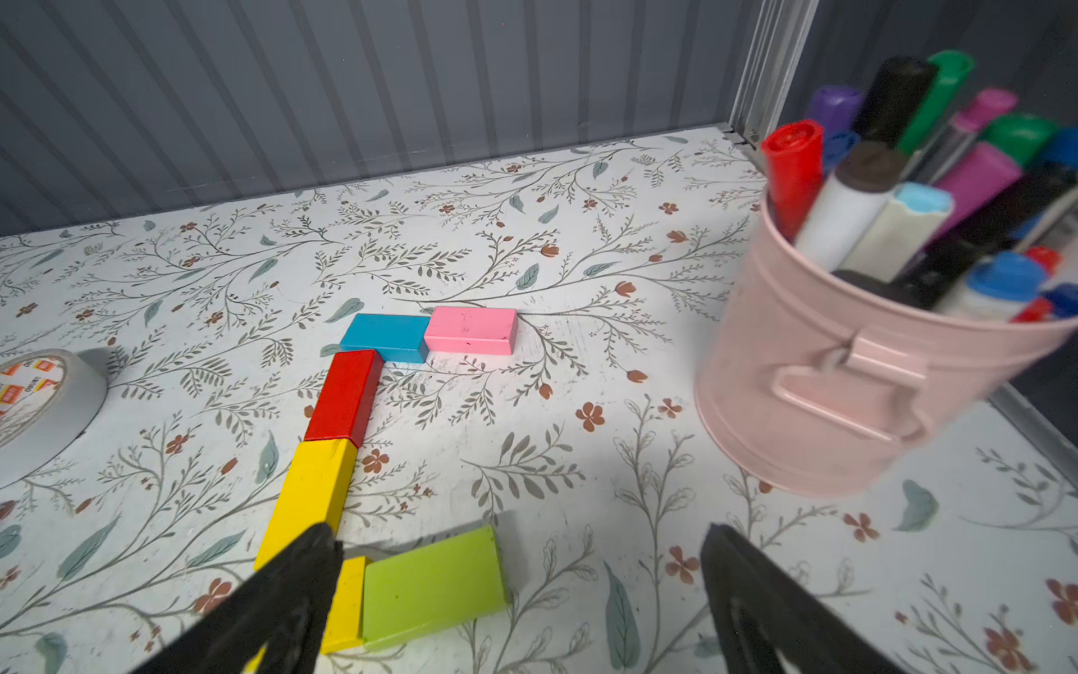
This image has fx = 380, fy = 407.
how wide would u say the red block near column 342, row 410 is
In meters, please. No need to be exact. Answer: approx. 0.03m
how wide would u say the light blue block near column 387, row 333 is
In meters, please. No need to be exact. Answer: approx. 0.03m
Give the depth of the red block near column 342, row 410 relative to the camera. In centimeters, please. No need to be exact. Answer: approx. 23cm
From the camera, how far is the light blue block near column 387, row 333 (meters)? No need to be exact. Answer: approx. 0.27m
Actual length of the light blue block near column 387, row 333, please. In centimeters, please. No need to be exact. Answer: approx. 6cm
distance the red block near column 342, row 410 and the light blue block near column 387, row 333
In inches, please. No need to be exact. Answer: approx. 2in
